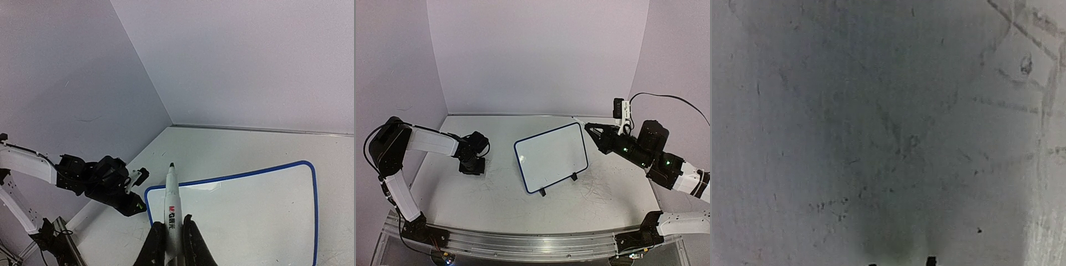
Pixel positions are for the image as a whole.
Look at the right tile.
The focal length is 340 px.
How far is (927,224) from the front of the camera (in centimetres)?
10.6

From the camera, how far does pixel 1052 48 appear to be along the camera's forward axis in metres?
0.095

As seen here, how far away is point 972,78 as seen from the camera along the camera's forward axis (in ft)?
0.325

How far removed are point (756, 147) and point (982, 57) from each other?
79mm

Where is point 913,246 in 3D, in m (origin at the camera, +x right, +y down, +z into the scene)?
(0.008, 0.037, 0.108)

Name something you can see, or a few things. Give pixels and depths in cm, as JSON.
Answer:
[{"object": "scuffed white tabletop", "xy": [1012, 73], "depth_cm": 9.7}]

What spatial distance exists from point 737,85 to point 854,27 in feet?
0.147

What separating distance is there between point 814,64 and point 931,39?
3.7 cm

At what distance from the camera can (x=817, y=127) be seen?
0.348ft

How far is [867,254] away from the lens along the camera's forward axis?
0.110 metres

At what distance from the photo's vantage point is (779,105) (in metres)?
0.106

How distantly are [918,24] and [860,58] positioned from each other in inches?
0.80

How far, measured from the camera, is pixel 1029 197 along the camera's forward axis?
0.333 feet

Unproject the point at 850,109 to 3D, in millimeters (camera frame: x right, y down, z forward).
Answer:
(-12, -7, 104)

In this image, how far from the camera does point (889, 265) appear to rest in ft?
0.358
